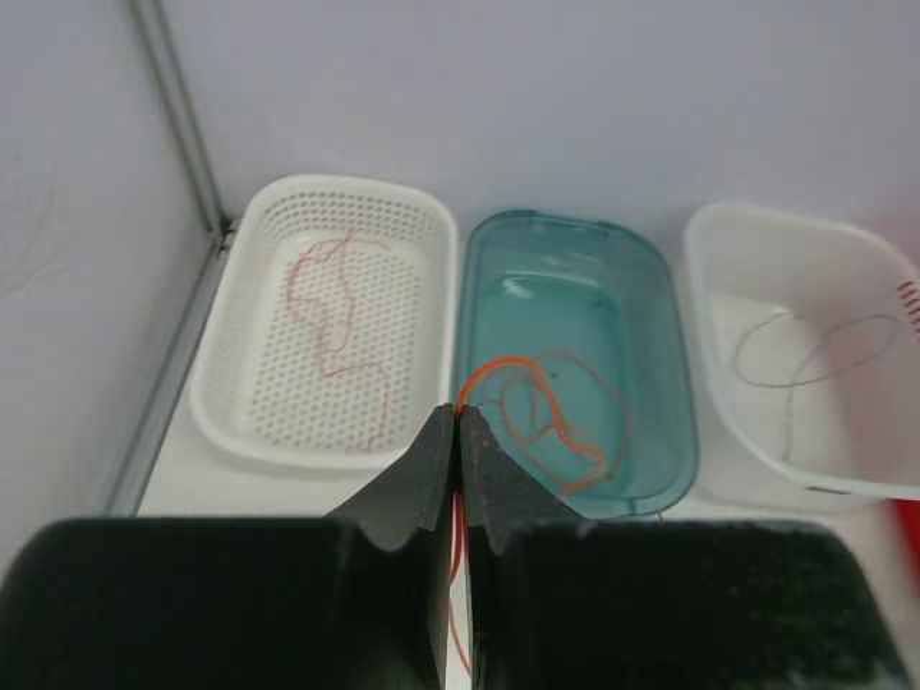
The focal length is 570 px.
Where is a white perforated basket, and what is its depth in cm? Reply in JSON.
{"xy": [324, 360], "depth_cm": 64.2}
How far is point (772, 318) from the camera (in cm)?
77.0
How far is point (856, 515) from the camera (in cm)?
64.4
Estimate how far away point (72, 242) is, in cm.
48.3
